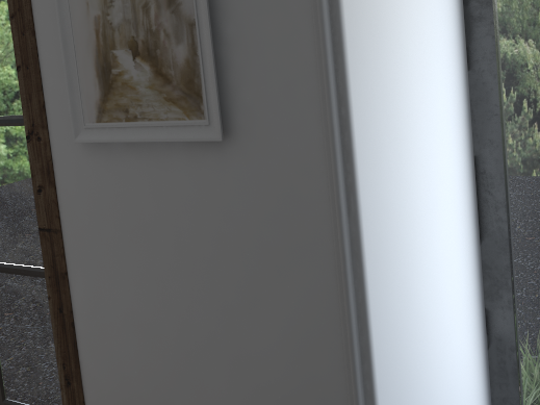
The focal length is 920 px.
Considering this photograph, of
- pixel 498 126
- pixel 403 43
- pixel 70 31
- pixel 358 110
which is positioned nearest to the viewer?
pixel 358 110

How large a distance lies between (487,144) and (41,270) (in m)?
1.24

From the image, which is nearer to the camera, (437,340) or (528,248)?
(437,340)

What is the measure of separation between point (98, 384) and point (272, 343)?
570 mm

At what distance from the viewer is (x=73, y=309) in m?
2.29

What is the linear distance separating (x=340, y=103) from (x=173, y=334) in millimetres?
705

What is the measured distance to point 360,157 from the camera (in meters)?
1.78

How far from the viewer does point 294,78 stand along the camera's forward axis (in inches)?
70.3

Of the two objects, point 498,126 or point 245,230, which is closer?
point 245,230

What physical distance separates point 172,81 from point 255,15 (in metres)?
0.25

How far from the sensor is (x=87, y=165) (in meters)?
2.15

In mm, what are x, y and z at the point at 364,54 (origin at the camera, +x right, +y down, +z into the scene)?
(181, -285, 1786)

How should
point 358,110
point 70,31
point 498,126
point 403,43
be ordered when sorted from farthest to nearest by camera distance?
1. point 498,126
2. point 70,31
3. point 403,43
4. point 358,110

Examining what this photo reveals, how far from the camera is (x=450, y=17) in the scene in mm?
2120

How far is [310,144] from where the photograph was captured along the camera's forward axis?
180cm

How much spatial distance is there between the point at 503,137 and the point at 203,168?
73cm

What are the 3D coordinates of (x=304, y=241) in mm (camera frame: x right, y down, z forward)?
(67, 76, 1859)

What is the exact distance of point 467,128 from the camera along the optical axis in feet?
7.28

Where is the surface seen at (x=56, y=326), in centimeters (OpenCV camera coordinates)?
(-54, 32, 233)

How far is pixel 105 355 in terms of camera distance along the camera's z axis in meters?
2.26

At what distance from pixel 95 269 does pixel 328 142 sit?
0.75m

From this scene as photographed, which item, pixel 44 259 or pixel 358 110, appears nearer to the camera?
pixel 358 110

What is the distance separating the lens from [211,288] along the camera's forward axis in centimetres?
202
